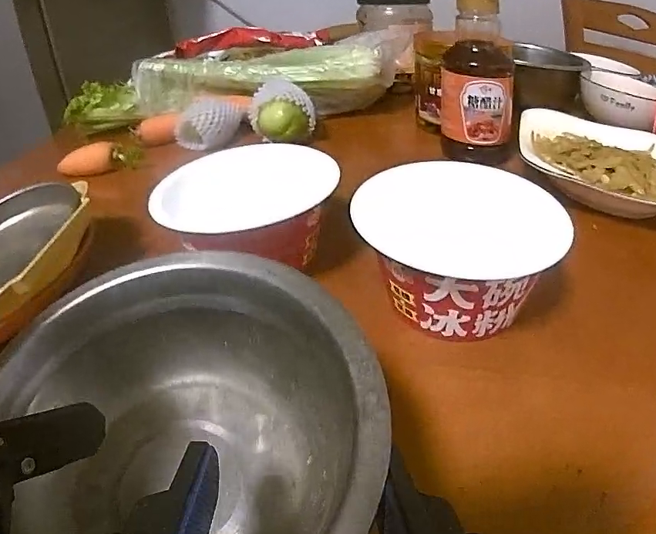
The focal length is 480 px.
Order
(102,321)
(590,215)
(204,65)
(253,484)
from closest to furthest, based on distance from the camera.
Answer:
(253,484) → (102,321) → (590,215) → (204,65)

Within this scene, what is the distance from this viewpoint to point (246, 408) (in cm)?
15.9

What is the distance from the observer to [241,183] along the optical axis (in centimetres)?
29.9

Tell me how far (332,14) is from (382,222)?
1302 mm

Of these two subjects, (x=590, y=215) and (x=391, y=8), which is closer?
(x=590, y=215)

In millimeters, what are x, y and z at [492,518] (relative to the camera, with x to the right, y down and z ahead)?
(63, 90, 151)

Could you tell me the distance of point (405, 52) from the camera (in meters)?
0.471

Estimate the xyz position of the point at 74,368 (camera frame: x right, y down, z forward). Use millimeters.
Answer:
(-96, 36, 159)

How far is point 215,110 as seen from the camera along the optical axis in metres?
0.438

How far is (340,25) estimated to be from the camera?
1.316m

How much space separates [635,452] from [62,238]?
0.308 m

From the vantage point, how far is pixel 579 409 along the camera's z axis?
0.610 feet

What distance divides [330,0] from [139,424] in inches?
55.47

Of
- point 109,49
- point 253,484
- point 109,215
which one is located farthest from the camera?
point 109,49

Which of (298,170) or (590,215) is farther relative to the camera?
(590,215)

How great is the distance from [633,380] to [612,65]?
55.4 centimetres

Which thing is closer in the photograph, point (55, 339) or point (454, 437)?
point (55, 339)

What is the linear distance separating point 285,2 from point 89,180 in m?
1.119

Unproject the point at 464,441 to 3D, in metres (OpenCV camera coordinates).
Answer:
(0.057, 0.070, 0.180)

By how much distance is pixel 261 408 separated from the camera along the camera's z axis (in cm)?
15.7

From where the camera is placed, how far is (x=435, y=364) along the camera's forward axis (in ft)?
0.704

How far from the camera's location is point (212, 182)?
0.967 ft

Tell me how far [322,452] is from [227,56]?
52.2cm
